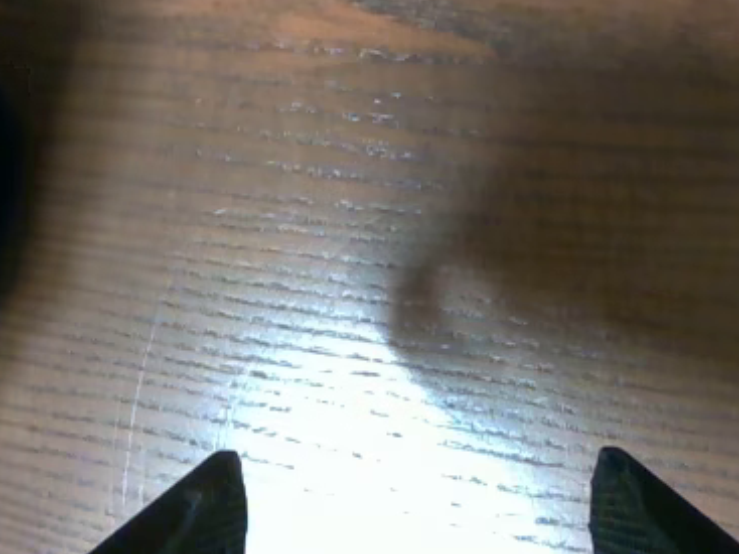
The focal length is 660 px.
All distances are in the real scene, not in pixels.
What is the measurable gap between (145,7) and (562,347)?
0.108m

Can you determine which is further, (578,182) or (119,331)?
(119,331)

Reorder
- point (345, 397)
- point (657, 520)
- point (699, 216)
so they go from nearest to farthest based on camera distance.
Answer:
point (657, 520) < point (699, 216) < point (345, 397)

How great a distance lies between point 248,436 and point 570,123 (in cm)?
9.2

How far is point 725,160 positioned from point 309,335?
0.086m

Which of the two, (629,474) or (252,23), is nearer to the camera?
(629,474)

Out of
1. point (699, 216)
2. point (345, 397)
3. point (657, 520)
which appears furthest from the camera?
point (345, 397)

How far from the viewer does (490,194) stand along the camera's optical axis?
0.403ft

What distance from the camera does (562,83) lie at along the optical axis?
117 mm

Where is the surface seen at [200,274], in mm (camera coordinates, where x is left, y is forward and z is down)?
(35, 141, 0)

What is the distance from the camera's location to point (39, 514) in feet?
0.526

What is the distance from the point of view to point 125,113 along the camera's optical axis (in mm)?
141

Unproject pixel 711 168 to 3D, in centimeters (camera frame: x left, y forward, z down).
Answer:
(-6.1, 11.2, -1.9)

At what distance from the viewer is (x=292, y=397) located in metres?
0.139

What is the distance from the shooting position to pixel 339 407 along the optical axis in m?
0.137

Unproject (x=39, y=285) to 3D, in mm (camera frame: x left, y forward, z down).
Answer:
(74, 152, 2)

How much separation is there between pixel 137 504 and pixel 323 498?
0.147ft

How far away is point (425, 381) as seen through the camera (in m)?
0.131

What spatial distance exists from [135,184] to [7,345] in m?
0.051

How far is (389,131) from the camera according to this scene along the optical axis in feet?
0.414

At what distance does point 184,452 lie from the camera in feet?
0.484

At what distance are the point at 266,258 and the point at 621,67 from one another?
0.078m

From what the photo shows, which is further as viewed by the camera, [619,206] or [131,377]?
[131,377]
